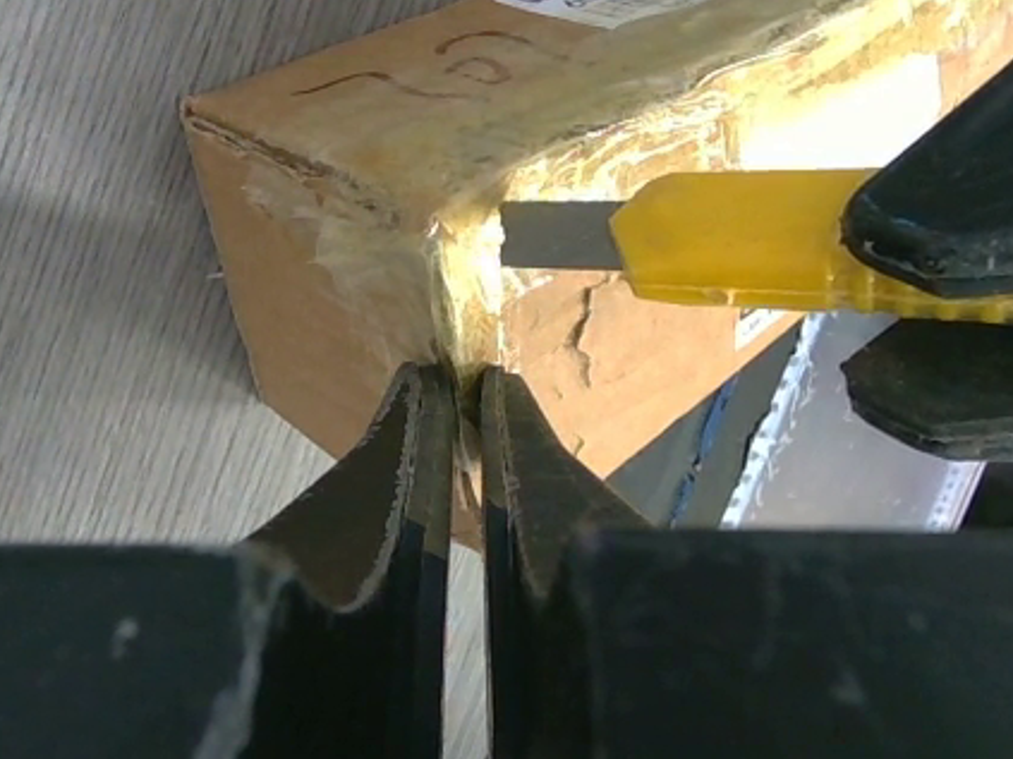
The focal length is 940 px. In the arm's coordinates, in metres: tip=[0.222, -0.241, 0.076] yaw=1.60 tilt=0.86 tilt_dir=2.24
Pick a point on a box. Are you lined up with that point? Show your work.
Box: at (798, 27)
Spot straight below the gripper: (246, 267)
Gap right in the image: about 0.081 m
Gap up in the image: about 0.048 m
Image right, in the arm's axes = (cos(yaw), sin(yaw)) = (cos(1.60), sin(1.60)) = (-0.029, 1.000)
Image up, in the arm's axes = (-sin(yaw), cos(yaw)) = (-1.000, -0.029)
Move = gap right * image right + gap up * image up = 0.081 * (-0.029, 1.000) + 0.048 * (-1.000, -0.029) = (-0.050, 0.080) m
New position = tip + move = (0.222, -0.241) + (-0.050, 0.080) = (0.172, -0.161) m
Length of the move = sqrt((-0.050)^2 + 0.080^2) = 0.094 m
Lined up (within 0.02 m)? 0.094 >= 0.02, so no
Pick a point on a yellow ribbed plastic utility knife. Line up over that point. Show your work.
Yellow ribbed plastic utility knife: at (745, 235)
Spot straight below the gripper: (246, 267)
Gap right in the image: about -0.001 m
Gap up in the image: about 0.039 m
Image right, in the arm's axes = (cos(yaw), sin(yaw)) = (cos(1.60), sin(1.60)) = (-0.029, 1.000)
Image up, in the arm's axes = (-sin(yaw), cos(yaw)) = (-1.000, -0.029)
Move = gap right * image right + gap up * image up = -0.001 * (-0.029, 1.000) + 0.039 * (-1.000, -0.029) = (-0.039, -0.002) m
New position = tip + move = (0.222, -0.241) + (-0.039, -0.002) = (0.183, -0.243) m
Length of the move = sqrt((-0.039)^2 + (-0.002)^2) = 0.039 m
Lined up already (within 0.02 m)? 0.039 >= 0.02, so no
